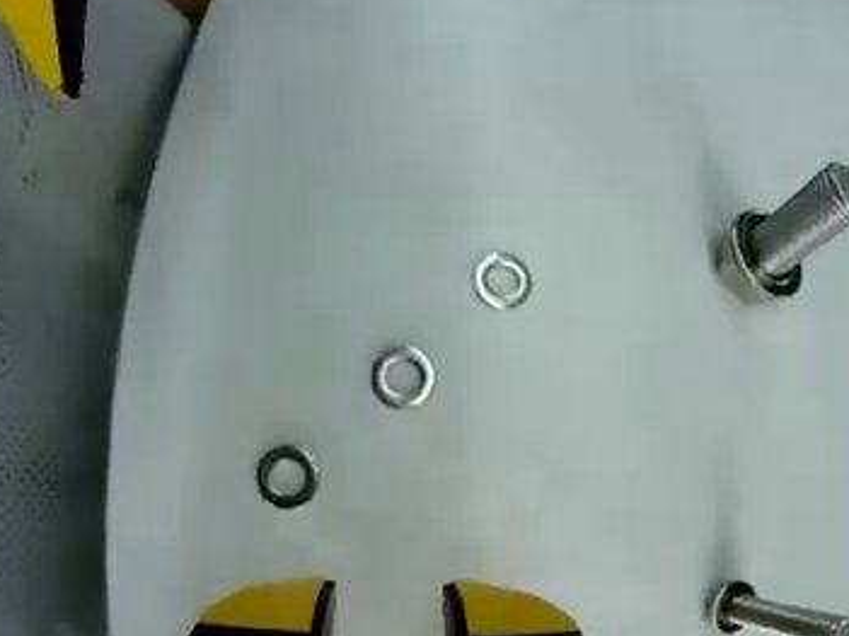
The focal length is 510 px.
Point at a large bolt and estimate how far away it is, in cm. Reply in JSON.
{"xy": [741, 608], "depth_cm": 11.6}
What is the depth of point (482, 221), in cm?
16.6
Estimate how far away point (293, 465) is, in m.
0.149
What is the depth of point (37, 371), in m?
0.155
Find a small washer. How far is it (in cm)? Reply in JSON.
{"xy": [402, 359], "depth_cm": 15.5}
